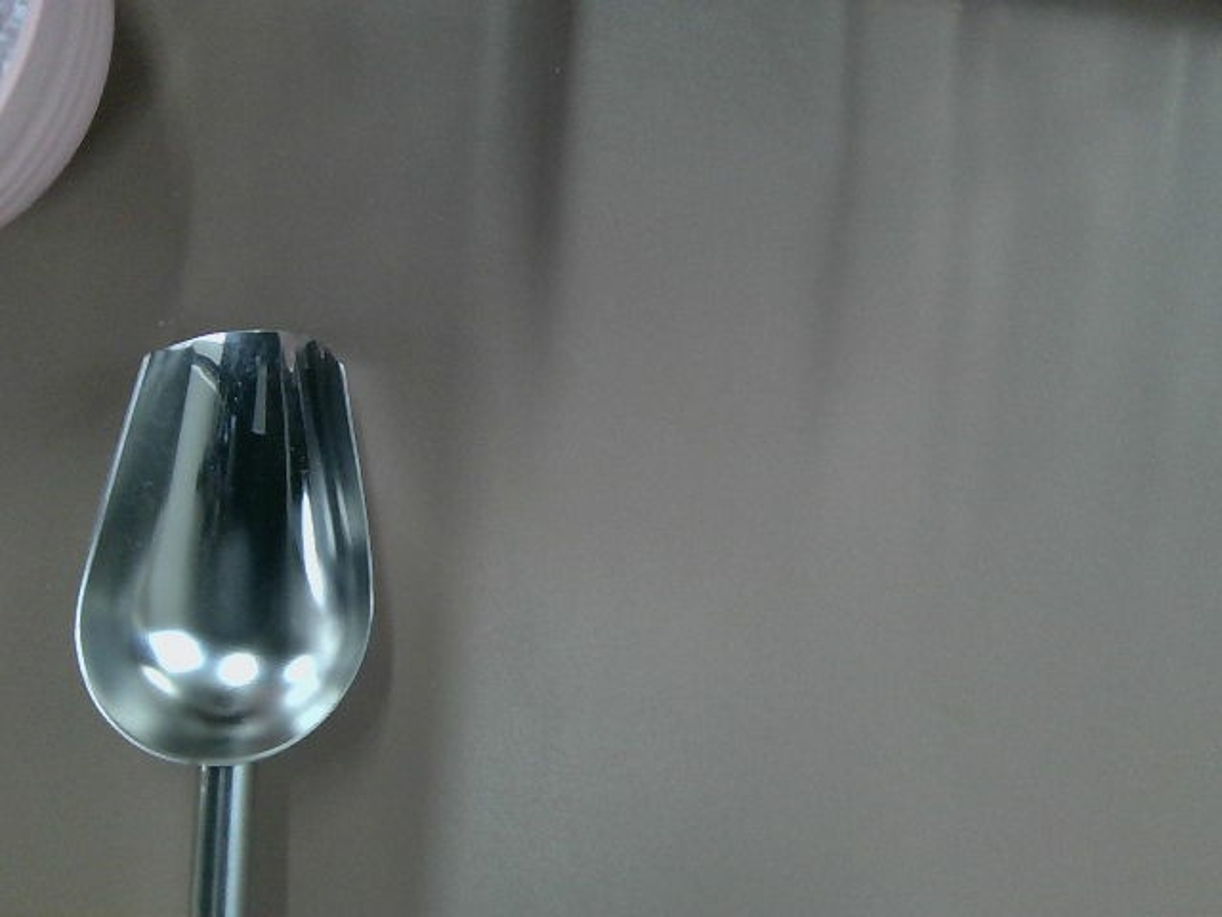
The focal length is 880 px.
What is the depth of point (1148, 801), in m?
0.347
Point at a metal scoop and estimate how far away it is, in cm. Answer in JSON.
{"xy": [220, 572], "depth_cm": 30.3}
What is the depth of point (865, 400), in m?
0.335
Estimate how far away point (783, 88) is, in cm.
32.8
